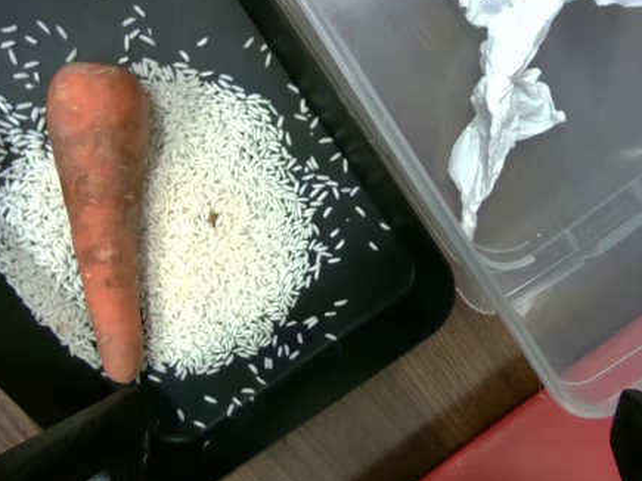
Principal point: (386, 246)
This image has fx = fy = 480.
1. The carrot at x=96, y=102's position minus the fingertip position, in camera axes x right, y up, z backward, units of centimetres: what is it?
(-11.1, 8.9, -8.9)
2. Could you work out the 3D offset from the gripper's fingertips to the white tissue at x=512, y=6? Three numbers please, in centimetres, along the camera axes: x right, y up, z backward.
(5.6, 13.6, -10.8)
